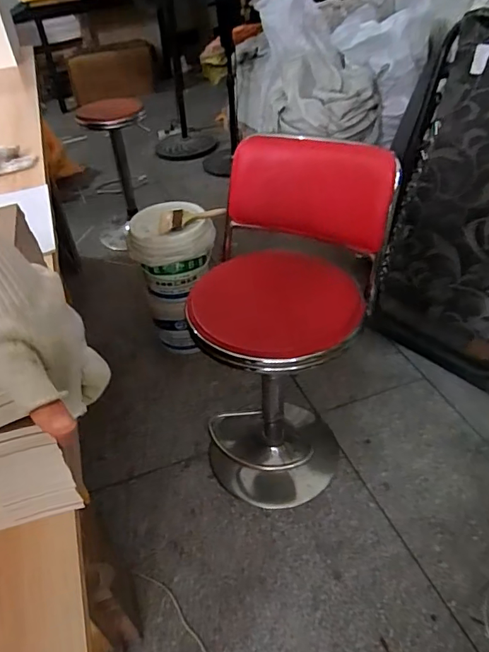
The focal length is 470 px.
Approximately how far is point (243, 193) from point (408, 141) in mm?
631

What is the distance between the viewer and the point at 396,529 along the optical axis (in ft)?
3.742

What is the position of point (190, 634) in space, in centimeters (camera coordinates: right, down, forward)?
(-12.1, 69.2, 96.2)

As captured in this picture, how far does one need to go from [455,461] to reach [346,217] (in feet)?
2.463

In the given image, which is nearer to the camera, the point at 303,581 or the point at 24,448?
the point at 24,448

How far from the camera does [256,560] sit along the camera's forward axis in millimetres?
1086

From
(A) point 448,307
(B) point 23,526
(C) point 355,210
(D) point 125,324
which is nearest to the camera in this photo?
(B) point 23,526

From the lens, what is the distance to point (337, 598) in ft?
3.337

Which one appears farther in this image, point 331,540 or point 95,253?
point 95,253

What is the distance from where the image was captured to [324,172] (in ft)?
3.216

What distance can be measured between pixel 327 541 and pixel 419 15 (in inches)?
79.76

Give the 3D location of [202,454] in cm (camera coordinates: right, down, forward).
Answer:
(-12.6, 38.0, 132.4)

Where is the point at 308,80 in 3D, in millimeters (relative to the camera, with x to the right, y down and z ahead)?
(278, -1101, 2330)

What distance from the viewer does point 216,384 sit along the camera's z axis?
1.530 m

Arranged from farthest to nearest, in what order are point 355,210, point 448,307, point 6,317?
point 448,307 → point 355,210 → point 6,317

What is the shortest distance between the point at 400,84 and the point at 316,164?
1486 mm

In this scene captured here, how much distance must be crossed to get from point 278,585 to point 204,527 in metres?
0.232

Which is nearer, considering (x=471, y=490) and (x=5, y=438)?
(x=5, y=438)

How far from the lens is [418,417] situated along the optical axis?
54.57 inches

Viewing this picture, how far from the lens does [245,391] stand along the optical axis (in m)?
1.493

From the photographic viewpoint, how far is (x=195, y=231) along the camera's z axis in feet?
4.663

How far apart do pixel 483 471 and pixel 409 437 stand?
7.76 inches

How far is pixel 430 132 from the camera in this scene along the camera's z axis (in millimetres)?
1360
